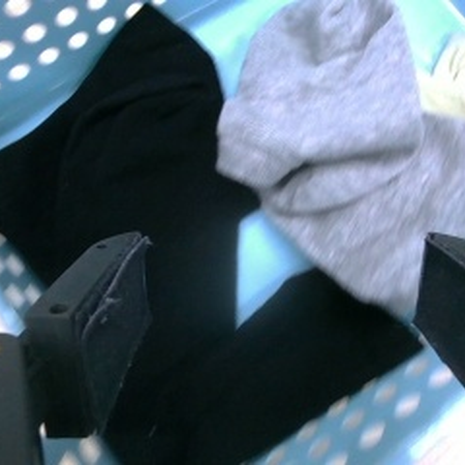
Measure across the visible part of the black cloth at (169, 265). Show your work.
Real size ≈ 17.1 cm
Endpoints: (56, 108), (290, 432)
Size in the image = √((290 − 56)² + (432 − 108)²) = 400 px
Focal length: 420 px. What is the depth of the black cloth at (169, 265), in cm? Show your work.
Distance = focal length × real size ÷ size in the image = 420 × 17.1 ÷ 400 = 18.0 cm
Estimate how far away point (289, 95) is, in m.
0.182
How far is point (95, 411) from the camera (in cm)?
7.3
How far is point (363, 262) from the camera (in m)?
0.174
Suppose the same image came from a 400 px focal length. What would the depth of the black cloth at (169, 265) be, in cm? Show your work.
Distance = focal length × real size ÷ size in the image = 400 × 17.1 ÷ 400 = 17.1 cm
